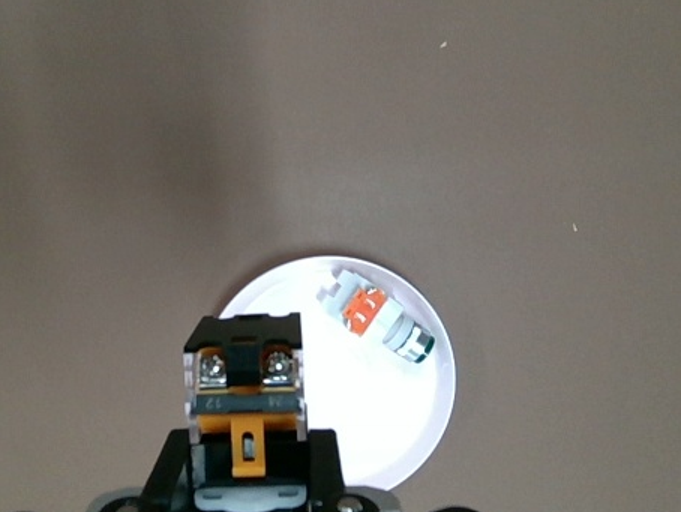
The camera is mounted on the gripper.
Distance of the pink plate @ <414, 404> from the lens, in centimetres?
43.7 centimetres
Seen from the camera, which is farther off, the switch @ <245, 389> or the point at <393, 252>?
the point at <393, 252>
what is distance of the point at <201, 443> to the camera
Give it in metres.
0.139 metres
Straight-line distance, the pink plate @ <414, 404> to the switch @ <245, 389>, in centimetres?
31.9 centimetres
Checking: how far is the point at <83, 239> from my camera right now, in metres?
0.408 metres
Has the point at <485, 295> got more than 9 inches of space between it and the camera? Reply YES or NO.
YES
